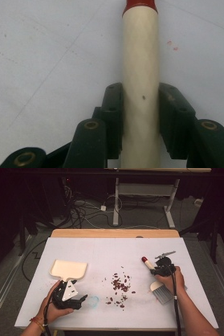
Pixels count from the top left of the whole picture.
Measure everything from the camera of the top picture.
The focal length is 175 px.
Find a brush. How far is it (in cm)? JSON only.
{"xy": [139, 77], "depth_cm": 9.0}
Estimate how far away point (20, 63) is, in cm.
12.4
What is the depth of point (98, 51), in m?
0.127
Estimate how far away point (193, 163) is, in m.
0.072
